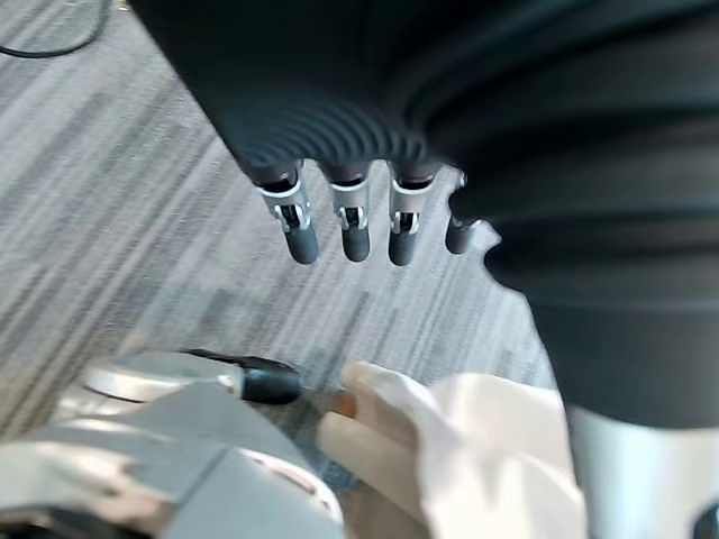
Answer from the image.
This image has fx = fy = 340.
Q: What distance is the floor at 136,202 from the camera at?
A) 114.0 cm
B) 235.2 cm
C) 485.4 cm
D) 55.2 cm
A: D
Q: Guess how far the point at 469,183 is from the lens.
A) 3.6 cm
B) 6.9 cm
A: B
Q: which is deeper the point at 326,111 or the point at 132,267
A) the point at 132,267
B) the point at 326,111
A: A
Q: Distance of the point at 446,162 relative to the floor at 136,202?
A) 62.8 cm
B) 28.6 cm
A: A
